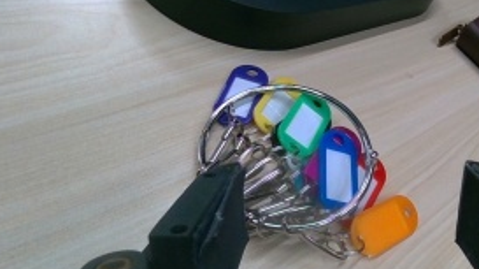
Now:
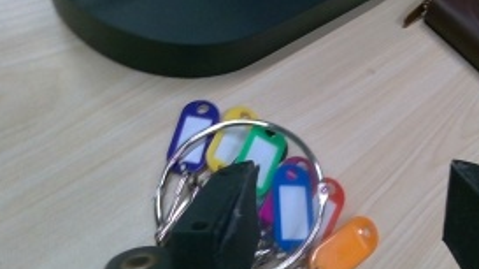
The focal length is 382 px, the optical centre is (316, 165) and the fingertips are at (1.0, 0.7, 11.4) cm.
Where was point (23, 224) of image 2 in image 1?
[63, 140]
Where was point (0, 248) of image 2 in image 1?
[35, 158]
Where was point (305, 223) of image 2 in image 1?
[349, 188]
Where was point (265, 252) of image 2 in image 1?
[307, 207]
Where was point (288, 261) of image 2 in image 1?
[331, 218]
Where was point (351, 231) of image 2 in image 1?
[393, 208]
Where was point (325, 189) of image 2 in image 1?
[372, 159]
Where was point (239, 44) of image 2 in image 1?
[291, 20]
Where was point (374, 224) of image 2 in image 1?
[415, 206]
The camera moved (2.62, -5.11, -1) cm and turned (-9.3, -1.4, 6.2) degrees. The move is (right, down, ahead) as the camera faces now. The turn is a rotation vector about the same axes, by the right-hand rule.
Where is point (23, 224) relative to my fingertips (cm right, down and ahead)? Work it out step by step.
Same point in image 1: (63, 140)
Lens distortion: small
With the camera's turn undone = (63, 140) rotated by (9.3, 1.4, -6.2) degrees = (67, 105)
Disparity in y = 105 - 224 = -119 px
Pixels from centre = 105 - 165 = -60 px
Depth = (focal length * move down - pixels from centre * move ahead) / disparity = (382 * (-5.11) - (-60) * (-1)) / (-119) = (-1952.02 - 60) / (-119) = -2012.02 / (-119) = 16.9 cm
Right of the camera = (x - centre x) * depth / focal length = (23 - 316) * 16.9 / 382 = -13.0 cm
Down from the camera = (y - centre y) * depth / focal length = (224 - 165) * 16.9 / 382 = 2.6 cm
Offset = (right, down, depth) - fingertips = (-13.0, 2.6, 16.9) - (1.0, 0.7, 11.4) = (-14.0, 1.9, 5.5) cm
Would the fingertips close on that exact spot? no
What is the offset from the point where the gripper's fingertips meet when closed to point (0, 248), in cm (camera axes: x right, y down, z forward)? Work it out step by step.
Same point in image 1: (35, 158)
Lens distortion: small
With the camera's turn undone = (35, 158) rotated by (9.3, 1.4, -6.2) degrees = (44, 126)
Disparity in y = 126 - 248 = -122 px
Pixels from centre = 126 - 165 = -39 px
Depth = (focal length * move down - pixels from centre * move ahead) / disparity = (382 * (-5.11) - (-39) * (-1)) / (-122) = (-1952.02 - 39) / (-122) = -1991.02 / (-122) = 16.3 cm
Right of the camera = (x - centre x) * depth / focal length = (0 - 316) * 16.3 / 382 = -13.5 cm
Down from the camera = (y - centre y) * depth / focal length = (248 - 165) * 16.3 / 382 = 3.5 cm
Offset = (right, down, depth) - fingertips = (-13.5, 3.5, 16.3) - (1.0, 0.7, 11.4) = (-14.5, 2.8, 4.9) cm
Would the fingertips close on that exact spot? no
